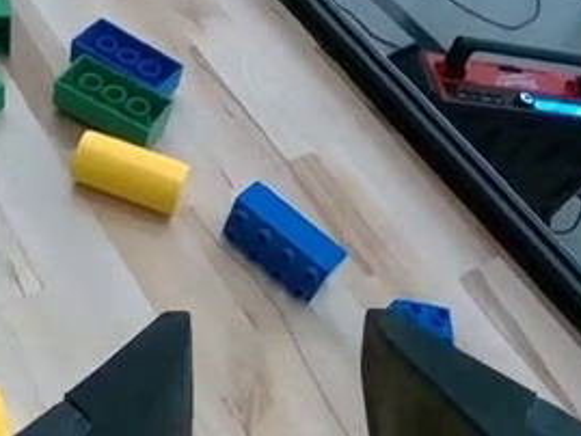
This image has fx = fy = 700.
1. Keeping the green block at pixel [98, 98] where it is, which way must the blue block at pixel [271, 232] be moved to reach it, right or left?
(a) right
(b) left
(b) left
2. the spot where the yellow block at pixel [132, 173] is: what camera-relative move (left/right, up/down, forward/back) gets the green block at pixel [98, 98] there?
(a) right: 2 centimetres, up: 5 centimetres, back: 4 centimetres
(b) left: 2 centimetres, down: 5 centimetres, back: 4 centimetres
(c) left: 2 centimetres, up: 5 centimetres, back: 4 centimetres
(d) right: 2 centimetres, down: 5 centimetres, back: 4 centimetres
(d) right: 2 centimetres, down: 5 centimetres, back: 4 centimetres
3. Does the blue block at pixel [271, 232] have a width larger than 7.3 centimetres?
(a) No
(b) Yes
(a) No
